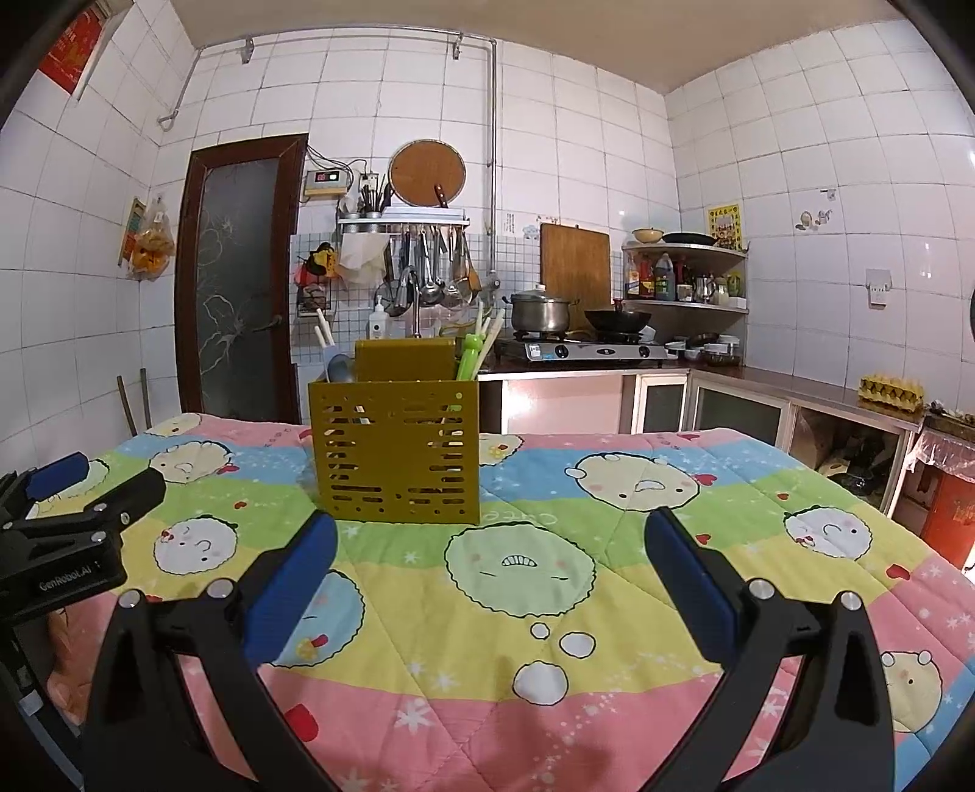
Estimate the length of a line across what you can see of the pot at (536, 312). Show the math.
True size: about 23.2 cm
Edges: (511, 308), (569, 309)
Size in pixels = sqrt((569 - 511)^2 + (309 - 308)^2) = 58 px
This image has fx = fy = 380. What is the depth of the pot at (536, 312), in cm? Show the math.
Distance from the camera = focal length * true size / size in pixels = 380 * 23.2 / 58 = 152.0 cm
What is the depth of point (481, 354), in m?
0.37
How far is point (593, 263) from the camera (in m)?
1.88
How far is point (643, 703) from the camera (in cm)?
13.1
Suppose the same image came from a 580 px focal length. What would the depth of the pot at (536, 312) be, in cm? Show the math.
Distance from the camera = focal length * true size / size in pixels = 580 * 23.2 / 58 = 232.0 cm
